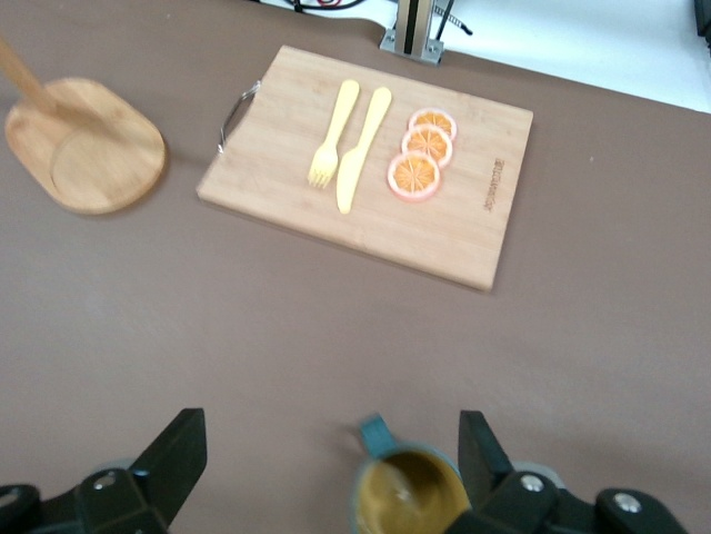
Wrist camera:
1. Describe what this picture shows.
Two black gripper jaws reach over a brownish table holding a mug, a round wooden object with a handle, and a wooden board with a yellow fork, a yellow knife and three citrus slices on it.
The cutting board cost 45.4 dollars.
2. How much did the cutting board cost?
45.4 dollars
3. Distance of the cup located at (410, 494) from the lens?
Approximately 0.338 meters.
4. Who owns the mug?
Can't tell from the photo.
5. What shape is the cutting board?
The cutting board is rectangular.
